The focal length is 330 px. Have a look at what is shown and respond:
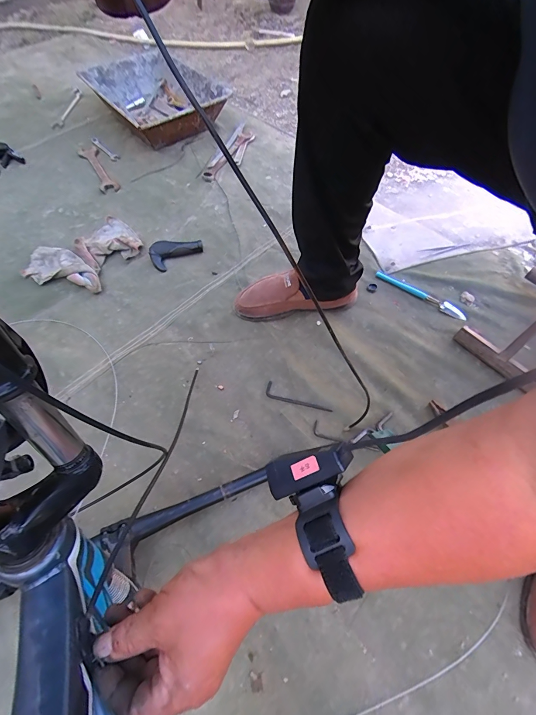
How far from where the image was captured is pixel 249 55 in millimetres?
1369

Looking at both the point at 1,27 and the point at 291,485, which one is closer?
the point at 291,485

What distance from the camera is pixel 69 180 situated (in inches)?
36.82

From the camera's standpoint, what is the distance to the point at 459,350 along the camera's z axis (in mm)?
660

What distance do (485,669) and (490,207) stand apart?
3.172ft

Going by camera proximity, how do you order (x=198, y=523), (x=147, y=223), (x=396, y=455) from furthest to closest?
(x=147, y=223)
(x=198, y=523)
(x=396, y=455)

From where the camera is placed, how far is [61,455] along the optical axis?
9.48 inches

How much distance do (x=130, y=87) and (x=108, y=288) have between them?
83.1cm

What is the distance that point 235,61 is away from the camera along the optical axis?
1329 millimetres

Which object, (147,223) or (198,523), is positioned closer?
(198,523)

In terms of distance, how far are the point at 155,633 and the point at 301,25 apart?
2129mm

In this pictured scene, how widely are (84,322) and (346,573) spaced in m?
0.70

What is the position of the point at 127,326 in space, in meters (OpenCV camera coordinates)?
(-0.298, -0.065, 0.708)

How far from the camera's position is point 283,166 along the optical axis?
977 mm

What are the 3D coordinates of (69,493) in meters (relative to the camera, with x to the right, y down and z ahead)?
(-0.156, 0.107, 0.263)

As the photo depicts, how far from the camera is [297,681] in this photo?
421mm

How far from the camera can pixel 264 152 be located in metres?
1.01

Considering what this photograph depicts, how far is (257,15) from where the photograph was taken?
1.53 metres

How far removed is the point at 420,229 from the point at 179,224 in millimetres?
612

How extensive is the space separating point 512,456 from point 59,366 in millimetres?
718

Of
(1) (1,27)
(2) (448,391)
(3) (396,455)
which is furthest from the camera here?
(1) (1,27)

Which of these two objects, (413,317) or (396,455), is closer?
(396,455)

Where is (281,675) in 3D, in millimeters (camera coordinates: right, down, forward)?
(17, 402, 423)
